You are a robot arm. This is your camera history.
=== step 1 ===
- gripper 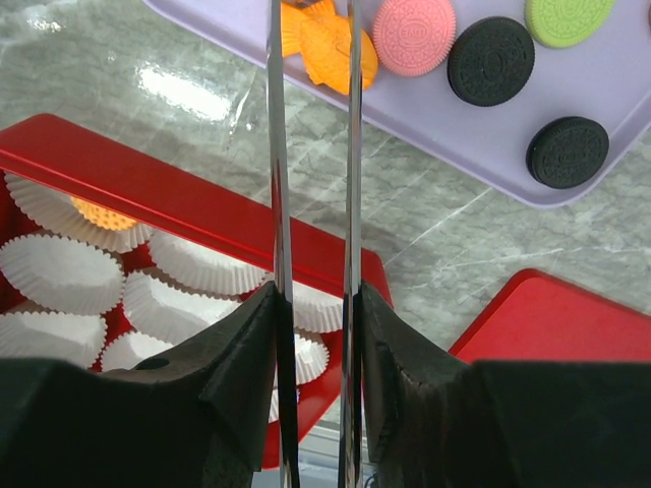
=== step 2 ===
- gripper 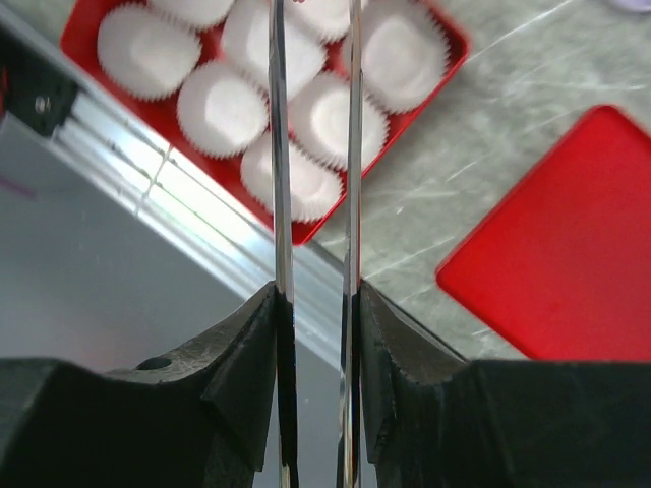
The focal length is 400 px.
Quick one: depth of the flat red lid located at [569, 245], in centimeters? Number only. 34.5
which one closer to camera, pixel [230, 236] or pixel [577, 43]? pixel [577, 43]
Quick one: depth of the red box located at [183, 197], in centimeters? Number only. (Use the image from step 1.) 23.3
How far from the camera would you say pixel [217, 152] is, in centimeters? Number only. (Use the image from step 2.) 35.0
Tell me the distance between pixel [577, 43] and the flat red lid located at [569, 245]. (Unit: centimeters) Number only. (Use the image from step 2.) 16.1
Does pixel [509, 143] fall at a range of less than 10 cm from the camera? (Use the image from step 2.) no
